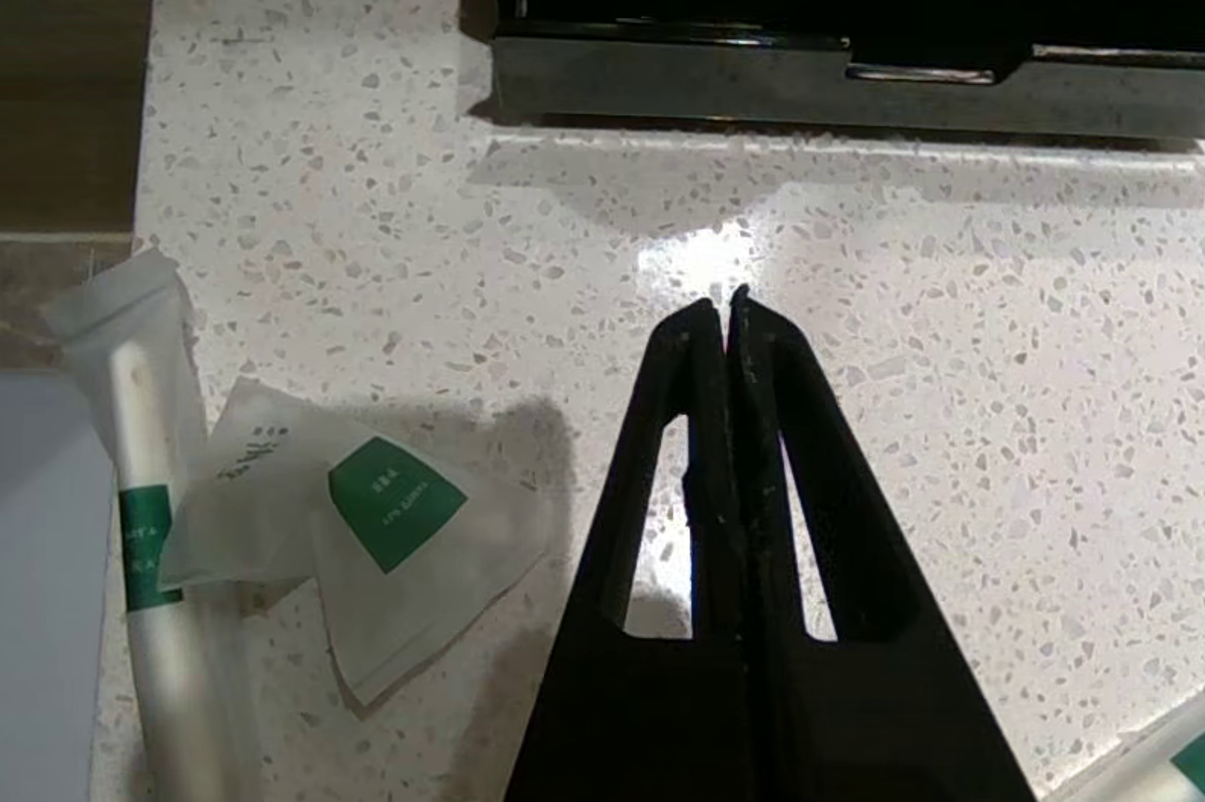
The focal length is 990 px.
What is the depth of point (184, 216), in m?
0.27
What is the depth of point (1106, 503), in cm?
27.8
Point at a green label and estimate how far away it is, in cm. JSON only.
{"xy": [394, 497], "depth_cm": 23.3}
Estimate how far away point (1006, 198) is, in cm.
29.2
